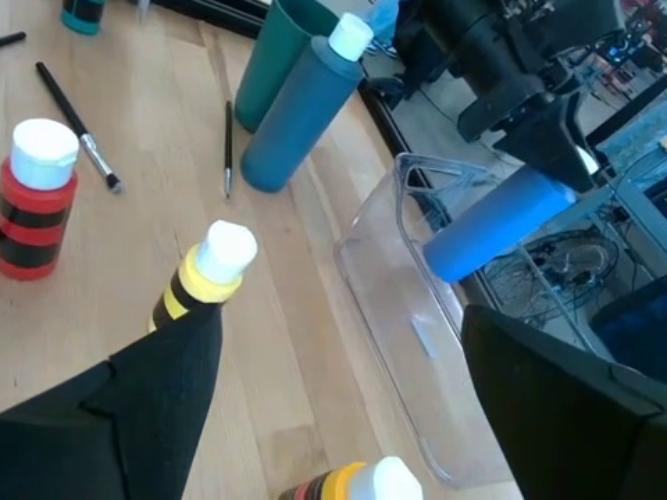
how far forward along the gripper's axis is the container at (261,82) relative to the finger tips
35.0cm.
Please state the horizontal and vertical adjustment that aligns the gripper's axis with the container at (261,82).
Left by 5.2cm; up by 5.0cm.
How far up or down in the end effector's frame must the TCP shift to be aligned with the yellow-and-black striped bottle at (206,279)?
Down by 4.3cm.
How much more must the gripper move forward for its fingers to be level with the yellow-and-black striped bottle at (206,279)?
11.8cm.
